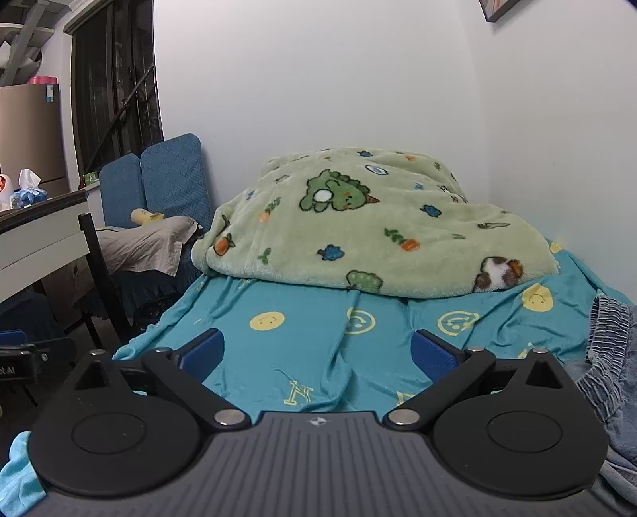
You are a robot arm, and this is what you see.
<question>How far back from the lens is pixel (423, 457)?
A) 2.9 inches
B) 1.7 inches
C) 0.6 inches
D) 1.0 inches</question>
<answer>B) 1.7 inches</answer>
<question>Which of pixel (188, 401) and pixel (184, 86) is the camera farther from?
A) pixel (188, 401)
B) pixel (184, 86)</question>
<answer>B) pixel (184, 86)</answer>
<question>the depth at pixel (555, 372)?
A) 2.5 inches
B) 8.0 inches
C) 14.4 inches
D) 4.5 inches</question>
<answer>A) 2.5 inches</answer>
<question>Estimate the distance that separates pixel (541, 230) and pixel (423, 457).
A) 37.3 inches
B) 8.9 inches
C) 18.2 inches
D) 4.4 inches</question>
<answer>A) 37.3 inches</answer>
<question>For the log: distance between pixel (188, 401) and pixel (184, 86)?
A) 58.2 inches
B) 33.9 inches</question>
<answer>A) 58.2 inches</answer>
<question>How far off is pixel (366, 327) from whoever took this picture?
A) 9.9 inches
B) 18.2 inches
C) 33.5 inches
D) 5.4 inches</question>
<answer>B) 18.2 inches</answer>
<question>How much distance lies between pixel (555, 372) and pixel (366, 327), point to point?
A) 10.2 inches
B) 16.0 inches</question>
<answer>B) 16.0 inches</answer>
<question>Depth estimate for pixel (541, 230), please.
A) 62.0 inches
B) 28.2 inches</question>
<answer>B) 28.2 inches</answer>
